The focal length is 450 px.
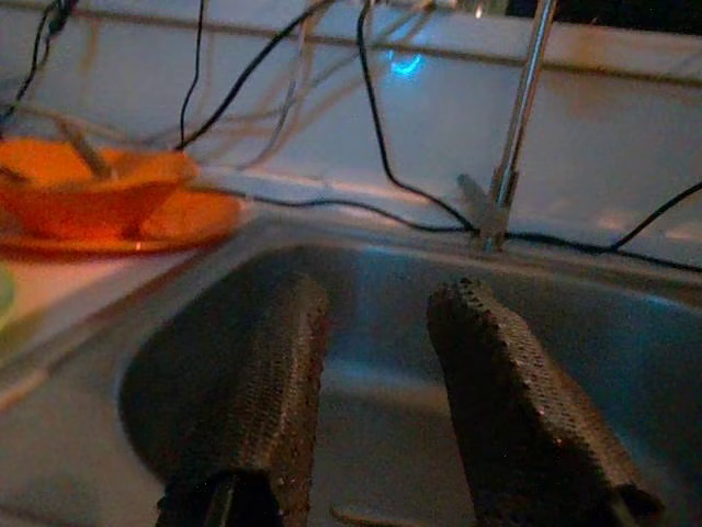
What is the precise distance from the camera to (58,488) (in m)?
0.152

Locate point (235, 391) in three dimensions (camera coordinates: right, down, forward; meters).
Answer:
(-0.017, 0.019, 0.064)

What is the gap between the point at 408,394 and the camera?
493 millimetres

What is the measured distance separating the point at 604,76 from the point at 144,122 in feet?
1.766

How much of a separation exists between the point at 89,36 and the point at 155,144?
14.6 cm

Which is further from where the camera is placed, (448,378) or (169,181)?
(169,181)

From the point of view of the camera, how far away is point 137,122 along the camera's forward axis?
22.05 inches

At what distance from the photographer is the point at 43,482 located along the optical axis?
153mm

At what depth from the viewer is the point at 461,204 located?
53.2 centimetres

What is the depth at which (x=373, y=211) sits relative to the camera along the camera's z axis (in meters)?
0.547

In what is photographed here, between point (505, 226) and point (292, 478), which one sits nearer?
point (292, 478)

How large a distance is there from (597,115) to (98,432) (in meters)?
0.524

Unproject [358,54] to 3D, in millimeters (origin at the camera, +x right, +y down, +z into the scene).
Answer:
(7, -230, 488)

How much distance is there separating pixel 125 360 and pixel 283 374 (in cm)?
20.0

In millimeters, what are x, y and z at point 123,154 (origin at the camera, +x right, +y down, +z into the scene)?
(-240, -113, 460)

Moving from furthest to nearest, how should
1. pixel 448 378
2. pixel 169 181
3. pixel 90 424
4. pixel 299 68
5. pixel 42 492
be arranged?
pixel 299 68 → pixel 169 181 → pixel 90 424 → pixel 42 492 → pixel 448 378

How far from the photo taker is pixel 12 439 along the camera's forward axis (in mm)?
169

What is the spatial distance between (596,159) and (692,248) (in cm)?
15.5

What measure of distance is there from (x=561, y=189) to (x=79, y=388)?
50.8cm

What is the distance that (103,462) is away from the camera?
0.164 m

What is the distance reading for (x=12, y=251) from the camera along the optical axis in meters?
0.331

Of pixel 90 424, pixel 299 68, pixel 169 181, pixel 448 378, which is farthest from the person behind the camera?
pixel 299 68

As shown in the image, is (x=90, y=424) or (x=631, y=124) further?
(x=631, y=124)
